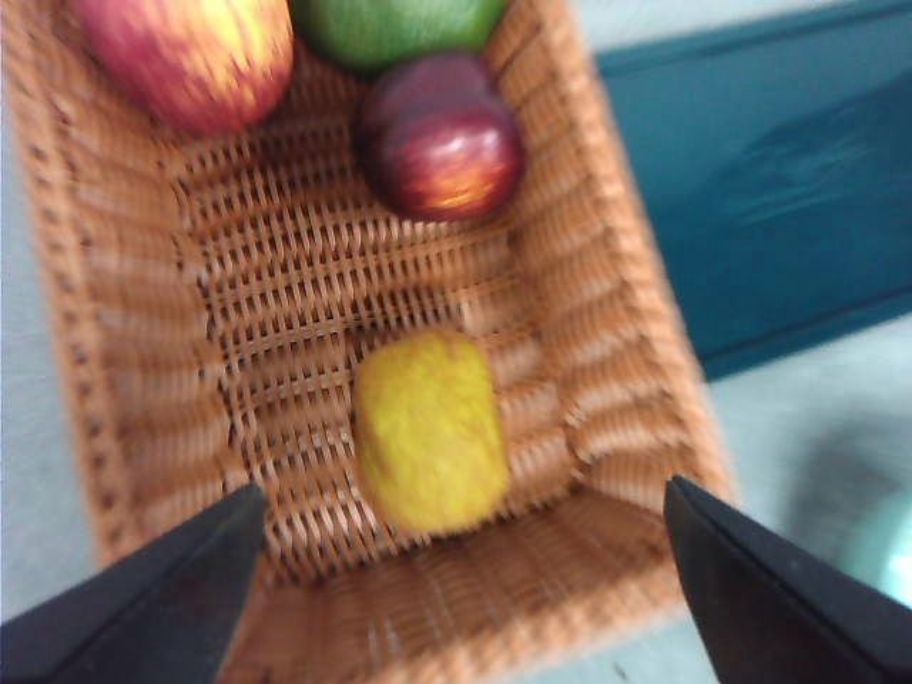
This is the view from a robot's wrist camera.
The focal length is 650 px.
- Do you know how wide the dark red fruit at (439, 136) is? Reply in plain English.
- About 2.4 inches.
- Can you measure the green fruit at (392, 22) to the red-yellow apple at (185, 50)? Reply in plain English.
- Straight line: 2.9 inches.
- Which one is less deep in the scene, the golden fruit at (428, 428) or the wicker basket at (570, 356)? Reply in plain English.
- Pretty sure it's the golden fruit.
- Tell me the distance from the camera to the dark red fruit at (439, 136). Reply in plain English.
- The camera is 8.9 inches from the dark red fruit at (439, 136).
